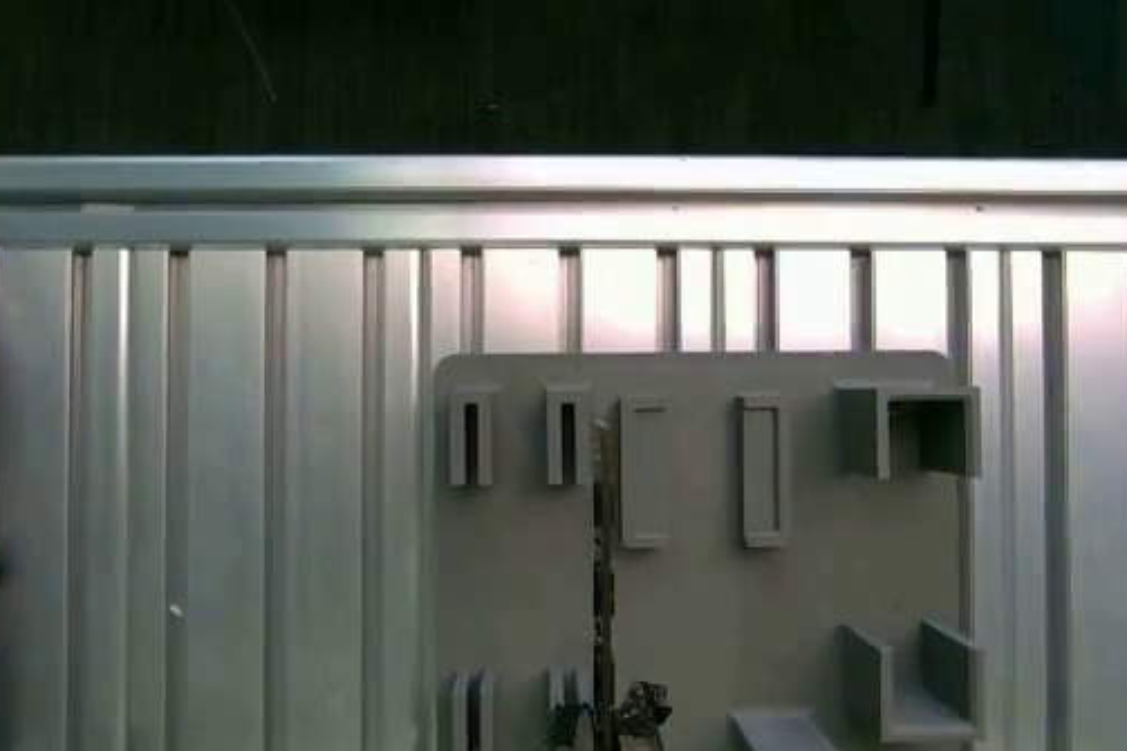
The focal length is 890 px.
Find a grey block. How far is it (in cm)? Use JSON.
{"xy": [921, 436], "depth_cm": 35.0}
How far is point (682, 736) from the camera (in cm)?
35.0
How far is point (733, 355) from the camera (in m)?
0.353
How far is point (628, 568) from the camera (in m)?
0.351
